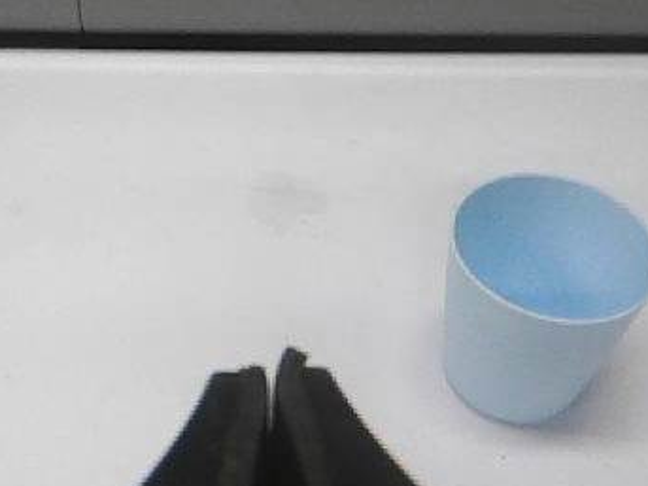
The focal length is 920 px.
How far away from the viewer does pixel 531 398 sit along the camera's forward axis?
14.54 inches

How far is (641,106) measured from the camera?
0.55m

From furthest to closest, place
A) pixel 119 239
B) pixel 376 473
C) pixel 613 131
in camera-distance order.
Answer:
pixel 613 131, pixel 119 239, pixel 376 473

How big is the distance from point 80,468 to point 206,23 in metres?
0.29

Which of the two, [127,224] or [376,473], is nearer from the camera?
[376,473]

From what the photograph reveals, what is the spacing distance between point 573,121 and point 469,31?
90mm

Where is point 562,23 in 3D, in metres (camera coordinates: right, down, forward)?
(0.145, -0.134, 0.573)

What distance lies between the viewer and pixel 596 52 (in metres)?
0.59

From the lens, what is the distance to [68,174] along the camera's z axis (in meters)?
0.48

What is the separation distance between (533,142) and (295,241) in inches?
6.04

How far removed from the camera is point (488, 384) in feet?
1.22

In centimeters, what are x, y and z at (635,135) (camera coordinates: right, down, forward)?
(17.2, -6.0, 52.7)

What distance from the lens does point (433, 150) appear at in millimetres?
508

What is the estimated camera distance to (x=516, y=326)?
0.34 meters

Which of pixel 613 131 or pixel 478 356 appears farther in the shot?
pixel 613 131

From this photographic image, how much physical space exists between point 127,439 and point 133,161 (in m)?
0.17

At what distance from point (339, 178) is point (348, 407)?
0.38 m

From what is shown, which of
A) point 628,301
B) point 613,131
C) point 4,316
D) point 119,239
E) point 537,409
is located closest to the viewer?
point 628,301

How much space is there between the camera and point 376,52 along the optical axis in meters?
0.58

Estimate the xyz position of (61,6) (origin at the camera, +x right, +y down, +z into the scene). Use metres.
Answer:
(-0.156, -0.140, 0.538)

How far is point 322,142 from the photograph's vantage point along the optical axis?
1.661 feet

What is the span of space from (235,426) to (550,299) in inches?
12.70

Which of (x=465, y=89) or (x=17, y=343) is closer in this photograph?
(x=17, y=343)
